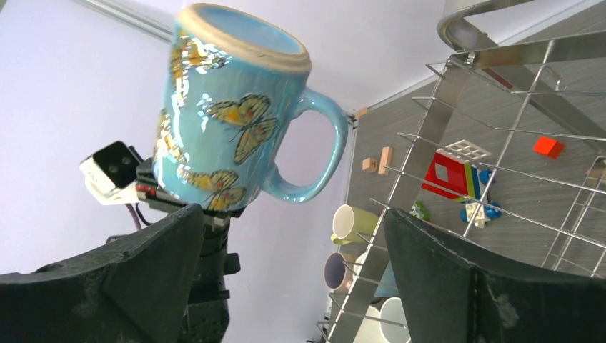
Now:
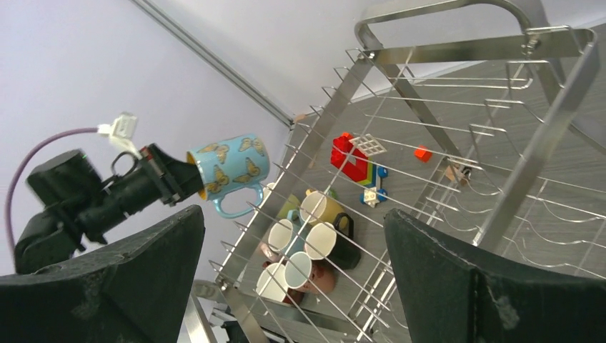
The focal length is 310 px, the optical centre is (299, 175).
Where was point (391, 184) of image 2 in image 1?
[503, 193]
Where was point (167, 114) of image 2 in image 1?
hidden
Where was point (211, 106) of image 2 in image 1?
hidden
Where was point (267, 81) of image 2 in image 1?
[317, 83]
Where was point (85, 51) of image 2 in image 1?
[126, 106]
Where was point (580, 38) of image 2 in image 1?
out of view
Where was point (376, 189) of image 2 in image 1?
[482, 204]
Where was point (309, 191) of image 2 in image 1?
hidden
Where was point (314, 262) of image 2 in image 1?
hidden
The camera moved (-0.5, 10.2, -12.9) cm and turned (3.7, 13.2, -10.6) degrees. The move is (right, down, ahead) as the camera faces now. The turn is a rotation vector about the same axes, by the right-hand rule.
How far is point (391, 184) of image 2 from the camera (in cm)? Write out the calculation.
In image 1: (503, 193)
Lens distortion: small
Without the rotation = (503, 193) rotated by (-3.7, -13.2, 10.6) degrees = (407, 237)
Parallax in y = 237 - 184 = 53 px
Pixels from centre = 237 - 175 = 62 px
Depth = (focal length * move down - pixels from centre * move ahead) / parallax = (310 * 10.2 - 62 * (-12.9)) / 53 = (3162 - (-799.8)) / 53 = 3961.8 / 53 = 74.8 cm
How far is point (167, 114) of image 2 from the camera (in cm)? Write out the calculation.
In image 1: hidden, so can't triangulate
Estimated depth ≈ 92.5 cm
